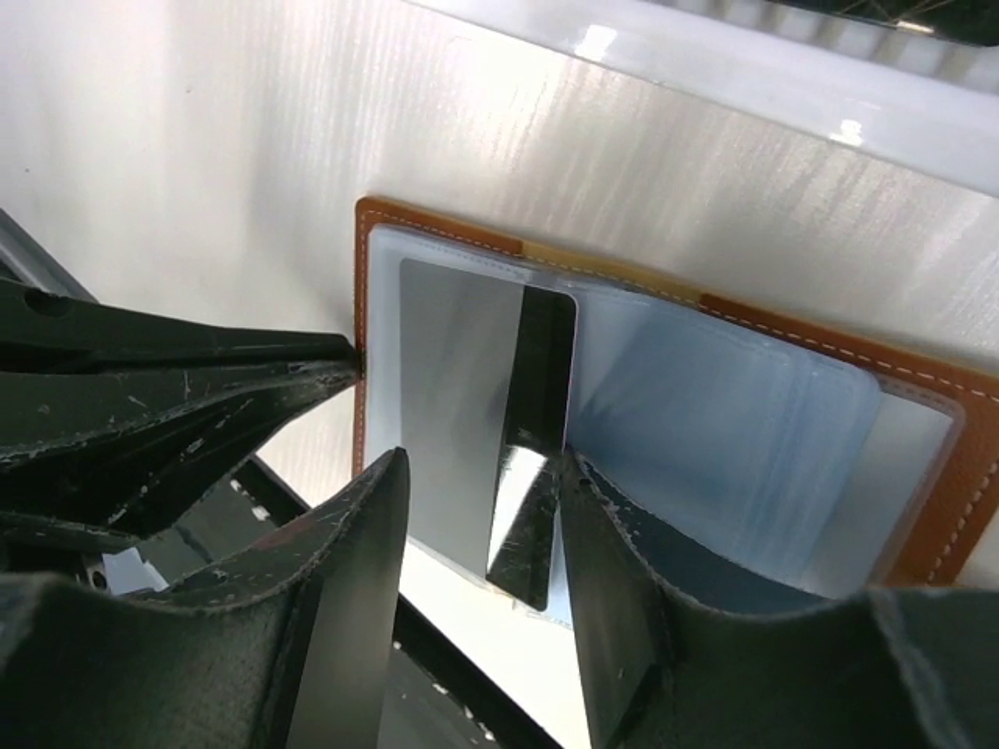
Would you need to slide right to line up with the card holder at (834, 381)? yes
